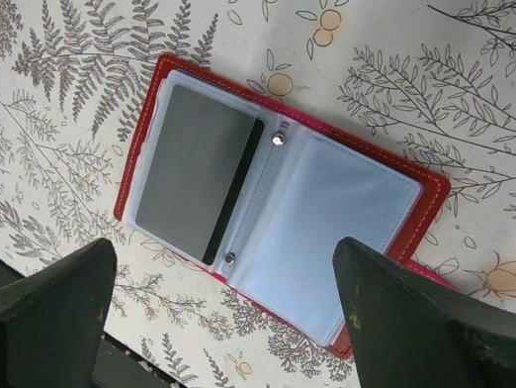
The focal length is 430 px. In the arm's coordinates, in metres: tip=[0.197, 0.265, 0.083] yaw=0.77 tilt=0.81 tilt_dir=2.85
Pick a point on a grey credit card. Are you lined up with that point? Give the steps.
Grey credit card: at (209, 138)
Spot straight below the gripper: (290, 207)
Gap right in the image ≈ -0.043 m
Gap up in the image ≈ 0.033 m
Image right, in the arm's axes = (cos(yaw), sin(yaw)) = (cos(0.77), sin(0.77)) = (0.718, 0.696)
Image up, in the arm's axes = (-sin(yaw), cos(yaw)) = (-0.696, 0.718)
Move = gap right × image right + gap up × image up = -0.043 × (0.718, 0.696) + 0.033 × (-0.696, 0.718) = (-0.054, -0.006) m
Goal = tip + move = (0.197, 0.265) + (-0.054, -0.006) = (0.143, 0.259) m
Length of the move = √((-0.054)² + (-0.006)²) = 0.054 m
Lined up (within 0.02 m)? 0.054 ≥ 0.02, so no
